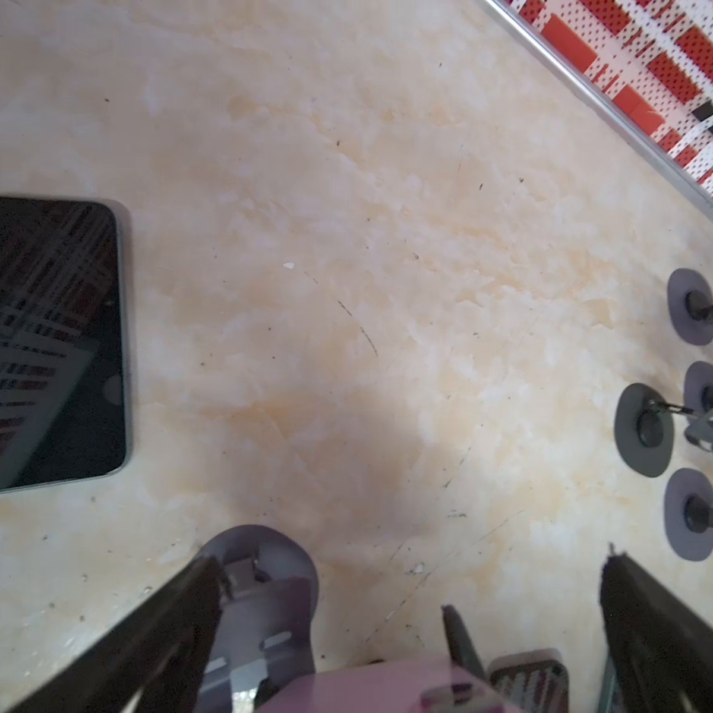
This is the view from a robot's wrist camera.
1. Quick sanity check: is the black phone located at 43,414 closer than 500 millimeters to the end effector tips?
Yep.
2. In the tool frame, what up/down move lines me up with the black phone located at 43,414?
Down by 35 millimeters.
